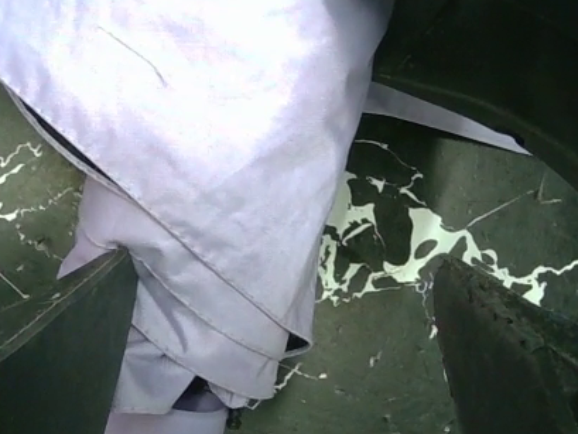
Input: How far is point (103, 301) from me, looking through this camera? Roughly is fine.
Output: 13 centimeters.
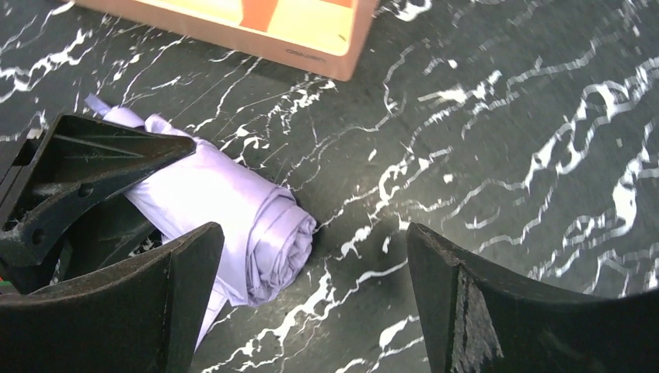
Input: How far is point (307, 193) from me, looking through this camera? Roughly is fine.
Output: 27 centimeters.
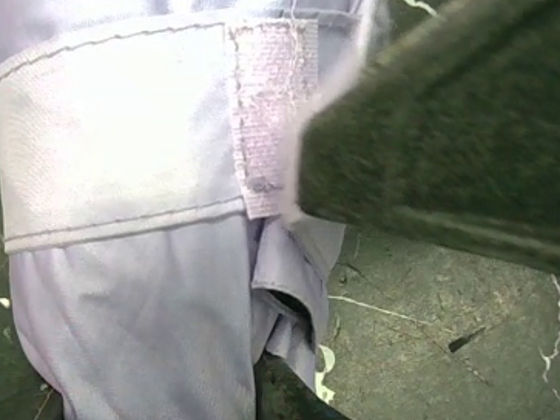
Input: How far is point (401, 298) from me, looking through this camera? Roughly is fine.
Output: 16 centimeters.
